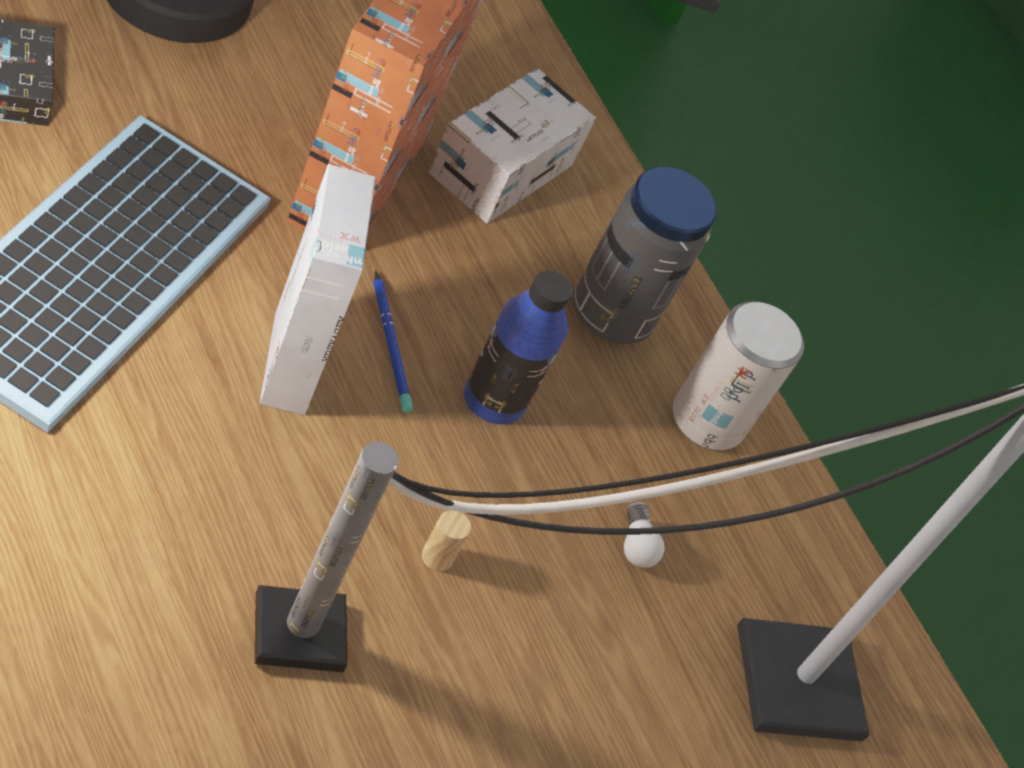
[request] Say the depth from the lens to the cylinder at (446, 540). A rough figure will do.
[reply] 1.4 meters
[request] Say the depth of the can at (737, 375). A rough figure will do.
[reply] 1.5 meters
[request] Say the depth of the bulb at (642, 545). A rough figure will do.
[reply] 1.4 meters
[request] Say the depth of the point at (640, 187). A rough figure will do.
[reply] 1.5 meters
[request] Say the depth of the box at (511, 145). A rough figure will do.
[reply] 1.6 meters
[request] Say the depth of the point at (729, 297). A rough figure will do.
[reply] 3.0 meters
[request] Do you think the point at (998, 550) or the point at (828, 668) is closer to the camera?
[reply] the point at (828, 668)
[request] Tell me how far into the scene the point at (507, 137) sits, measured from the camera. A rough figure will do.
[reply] 1.6 meters
